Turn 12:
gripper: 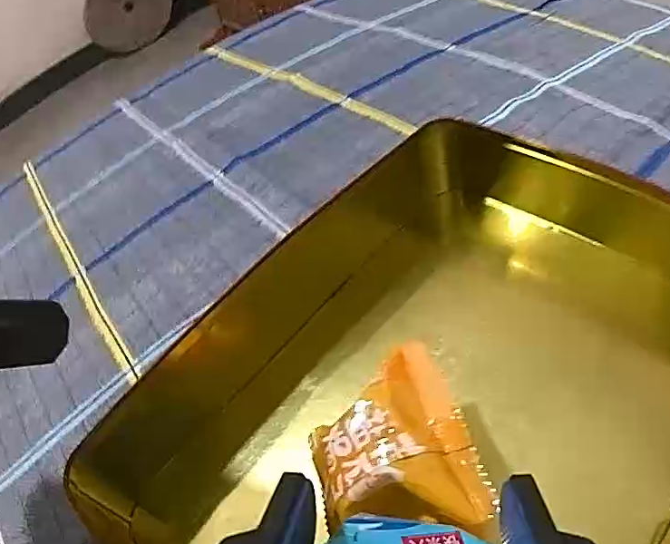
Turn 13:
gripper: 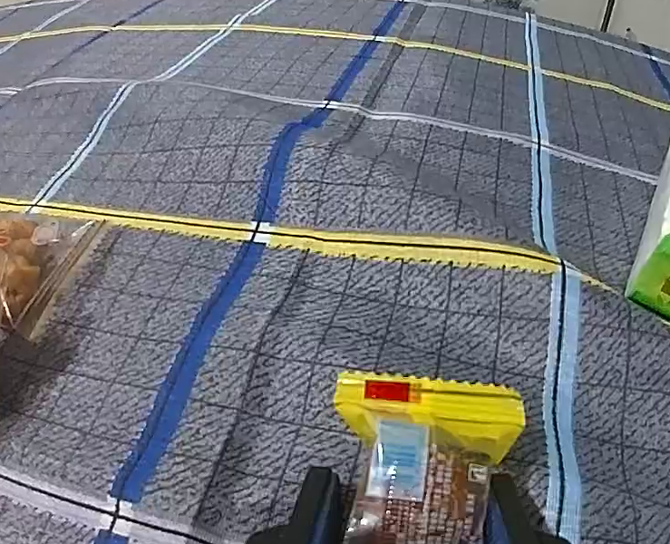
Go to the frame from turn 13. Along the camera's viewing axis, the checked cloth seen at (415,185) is 8.3 inches out.
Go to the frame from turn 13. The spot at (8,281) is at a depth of 6.2 inches.
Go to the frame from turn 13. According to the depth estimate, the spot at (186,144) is 9.3 inches from the camera.
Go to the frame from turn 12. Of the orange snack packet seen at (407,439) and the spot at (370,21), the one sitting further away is the spot at (370,21).
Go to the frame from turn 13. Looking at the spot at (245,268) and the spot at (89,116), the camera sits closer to the spot at (245,268).
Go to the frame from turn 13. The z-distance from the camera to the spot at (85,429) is 5.4 inches.
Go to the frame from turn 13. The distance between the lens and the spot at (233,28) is 14.4 inches.
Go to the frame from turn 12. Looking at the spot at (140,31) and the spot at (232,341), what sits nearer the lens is the spot at (232,341).
